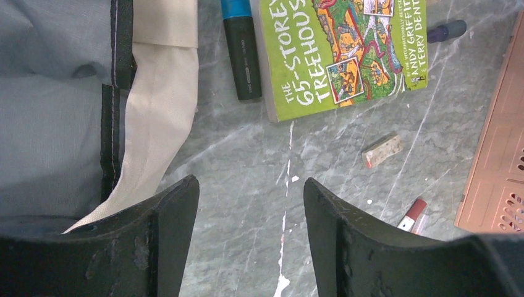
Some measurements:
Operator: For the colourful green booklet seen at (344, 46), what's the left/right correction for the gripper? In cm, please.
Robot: Right by 8.8 cm.
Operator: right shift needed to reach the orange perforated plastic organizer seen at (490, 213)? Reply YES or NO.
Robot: YES.
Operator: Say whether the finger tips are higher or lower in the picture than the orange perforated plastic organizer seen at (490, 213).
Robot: Higher.
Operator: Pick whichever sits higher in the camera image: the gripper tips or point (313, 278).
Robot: The gripper tips.
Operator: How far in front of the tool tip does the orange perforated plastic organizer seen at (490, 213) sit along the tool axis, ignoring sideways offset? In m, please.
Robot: 0.083 m.
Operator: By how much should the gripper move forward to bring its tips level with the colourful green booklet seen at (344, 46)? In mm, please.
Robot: 169 mm.
